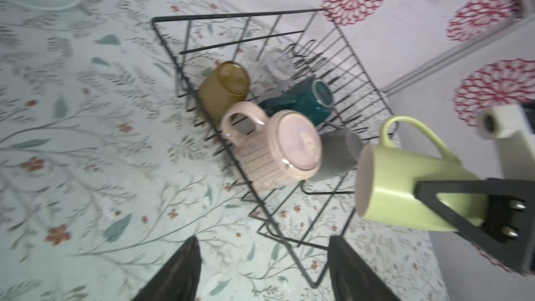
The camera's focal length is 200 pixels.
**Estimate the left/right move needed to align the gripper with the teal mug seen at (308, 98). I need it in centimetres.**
Right 5.7 centimetres

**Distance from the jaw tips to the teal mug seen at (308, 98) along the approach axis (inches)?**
8.8 inches

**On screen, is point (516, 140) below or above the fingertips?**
Above

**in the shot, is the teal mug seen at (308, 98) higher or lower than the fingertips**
Higher

